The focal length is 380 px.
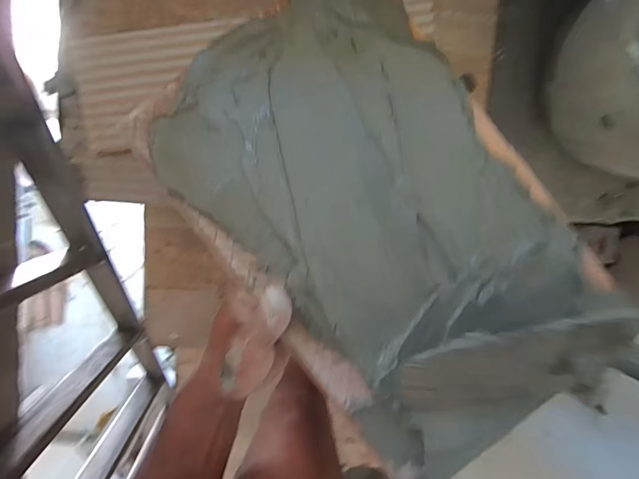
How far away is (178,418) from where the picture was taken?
0.982ft

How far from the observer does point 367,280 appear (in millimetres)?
255

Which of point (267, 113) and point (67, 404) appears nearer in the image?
point (267, 113)

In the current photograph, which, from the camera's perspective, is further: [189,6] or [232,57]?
[189,6]

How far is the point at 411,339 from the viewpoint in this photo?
0.259 m

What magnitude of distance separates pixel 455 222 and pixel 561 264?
0.248ft

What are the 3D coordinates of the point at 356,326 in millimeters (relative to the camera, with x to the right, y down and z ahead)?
(24, 58, 258)

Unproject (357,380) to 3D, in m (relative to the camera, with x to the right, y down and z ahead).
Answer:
(0.026, 0.096, 0.266)

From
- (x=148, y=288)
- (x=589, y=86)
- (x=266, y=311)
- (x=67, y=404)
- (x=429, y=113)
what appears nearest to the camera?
(x=266, y=311)

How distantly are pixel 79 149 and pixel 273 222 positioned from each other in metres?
0.216

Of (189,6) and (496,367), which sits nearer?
(496,367)

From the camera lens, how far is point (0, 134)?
0.265 meters

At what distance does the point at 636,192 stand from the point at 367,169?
1.167 ft

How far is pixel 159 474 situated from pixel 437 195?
0.307m

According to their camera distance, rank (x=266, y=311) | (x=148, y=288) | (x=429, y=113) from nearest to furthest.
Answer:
(x=266, y=311), (x=429, y=113), (x=148, y=288)

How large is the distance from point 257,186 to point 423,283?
0.129 metres

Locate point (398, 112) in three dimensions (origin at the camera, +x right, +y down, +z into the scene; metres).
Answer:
(0.053, -0.086, 0.250)

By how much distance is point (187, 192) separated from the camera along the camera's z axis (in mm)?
244

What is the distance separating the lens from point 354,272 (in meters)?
0.254

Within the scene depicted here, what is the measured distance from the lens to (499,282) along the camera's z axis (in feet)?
0.866

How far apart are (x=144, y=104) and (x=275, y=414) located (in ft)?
1.022

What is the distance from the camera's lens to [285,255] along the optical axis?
0.252 metres

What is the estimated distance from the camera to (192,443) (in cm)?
30.3
